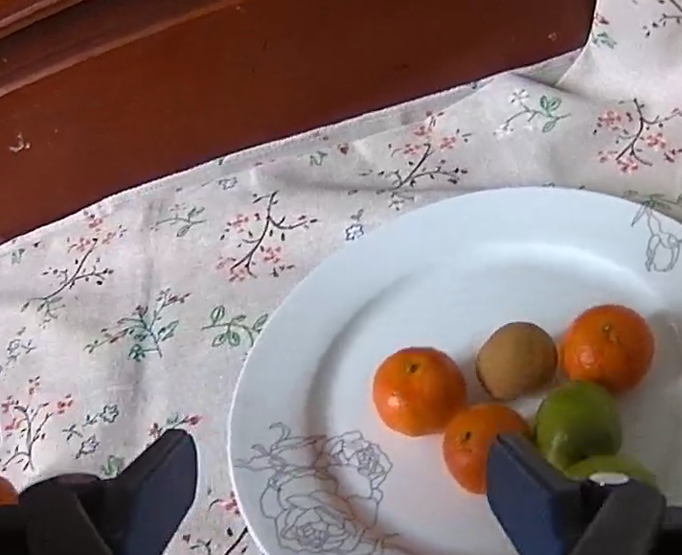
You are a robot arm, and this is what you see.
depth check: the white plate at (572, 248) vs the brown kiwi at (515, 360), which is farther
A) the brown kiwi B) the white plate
B)
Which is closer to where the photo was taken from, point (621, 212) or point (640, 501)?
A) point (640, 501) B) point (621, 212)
A)
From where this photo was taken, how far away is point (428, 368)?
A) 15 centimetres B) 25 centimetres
B)
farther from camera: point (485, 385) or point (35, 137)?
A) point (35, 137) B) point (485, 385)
A)
